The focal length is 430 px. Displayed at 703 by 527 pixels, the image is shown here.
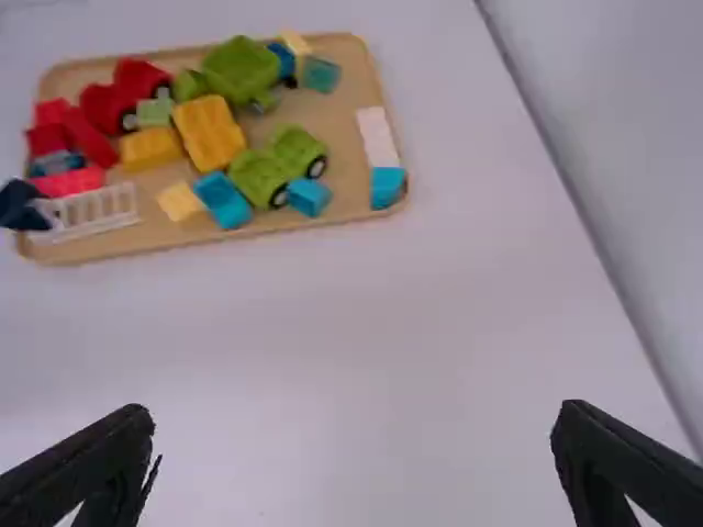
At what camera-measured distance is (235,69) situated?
0.453m

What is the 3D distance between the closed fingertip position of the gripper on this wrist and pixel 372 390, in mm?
271

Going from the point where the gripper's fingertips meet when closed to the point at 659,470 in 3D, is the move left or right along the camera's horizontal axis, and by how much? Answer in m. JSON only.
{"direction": "right", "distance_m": 0.045}

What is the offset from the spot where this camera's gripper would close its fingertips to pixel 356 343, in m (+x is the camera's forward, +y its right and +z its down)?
(0.279, 0.002, 0.030)

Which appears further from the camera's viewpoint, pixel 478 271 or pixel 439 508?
pixel 478 271

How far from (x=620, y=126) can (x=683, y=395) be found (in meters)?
0.248

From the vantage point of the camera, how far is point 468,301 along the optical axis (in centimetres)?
39.4

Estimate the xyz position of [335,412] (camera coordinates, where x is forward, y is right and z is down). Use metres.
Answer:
(0.349, -0.014, 0.116)

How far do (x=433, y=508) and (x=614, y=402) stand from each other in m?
0.178

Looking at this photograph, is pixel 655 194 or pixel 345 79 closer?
pixel 655 194

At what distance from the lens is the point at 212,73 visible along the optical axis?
44.6cm

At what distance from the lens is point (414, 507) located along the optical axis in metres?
0.320

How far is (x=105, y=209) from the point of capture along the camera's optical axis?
41.1 centimetres

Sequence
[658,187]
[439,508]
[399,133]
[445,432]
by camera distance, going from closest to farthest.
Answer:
[439,508]
[445,432]
[658,187]
[399,133]

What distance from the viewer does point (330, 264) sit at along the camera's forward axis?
1.332 feet

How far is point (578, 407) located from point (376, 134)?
40.8 centimetres

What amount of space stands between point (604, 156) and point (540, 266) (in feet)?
0.427

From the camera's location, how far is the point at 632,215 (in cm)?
40.1

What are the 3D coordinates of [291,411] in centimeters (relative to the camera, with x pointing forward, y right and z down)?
(34.8, -5.0, 11.5)

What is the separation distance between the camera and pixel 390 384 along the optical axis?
1.179 feet

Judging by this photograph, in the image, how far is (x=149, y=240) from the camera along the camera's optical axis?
0.408 meters

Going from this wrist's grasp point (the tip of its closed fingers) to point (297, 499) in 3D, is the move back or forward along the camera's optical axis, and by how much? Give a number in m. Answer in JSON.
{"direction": "forward", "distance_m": 0.226}

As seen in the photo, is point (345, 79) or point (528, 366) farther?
point (345, 79)

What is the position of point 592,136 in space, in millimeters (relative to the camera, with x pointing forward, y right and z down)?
(436, 245, -135)

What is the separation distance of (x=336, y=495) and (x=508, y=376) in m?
0.170

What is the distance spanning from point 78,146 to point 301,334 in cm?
29.6

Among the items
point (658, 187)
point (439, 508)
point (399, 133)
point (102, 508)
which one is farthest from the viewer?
point (399, 133)
